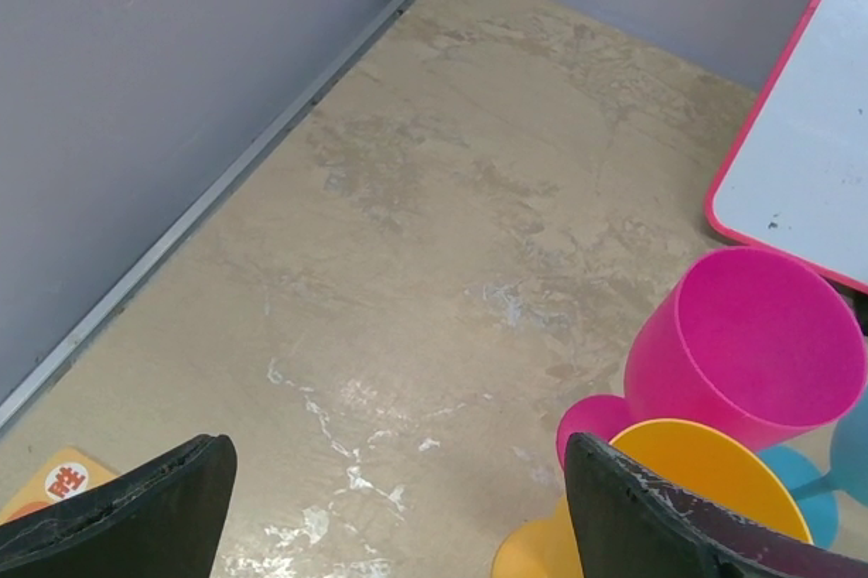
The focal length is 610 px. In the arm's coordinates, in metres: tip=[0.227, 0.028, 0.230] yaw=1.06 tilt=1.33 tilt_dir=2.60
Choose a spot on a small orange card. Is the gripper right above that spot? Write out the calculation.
Small orange card: at (72, 472)
Spot straight below the gripper: (371, 575)
Error right in the picture ≈ -0.170 m
Error up in the picture ≈ 0.049 m
Picture right, in the arm's axes = (cos(yaw), sin(yaw)) = (cos(1.06), sin(1.06)) = (0.489, 0.872)
Picture up, in the arm's axes = (-sin(yaw), cos(yaw)) = (-0.872, 0.489)
Move = error right × picture right + error up × picture up = -0.170 × (0.489, 0.872) + 0.049 × (-0.872, 0.489) = (-0.126, -0.124) m
Target = tip + move = (0.227, 0.028) + (-0.126, -0.124) = (0.101, -0.096) m
Distance to move = √((-0.126)² + (-0.124)²) = 0.177 m
Lined up (within 0.02 m)? 0.177 ≥ 0.02, so no
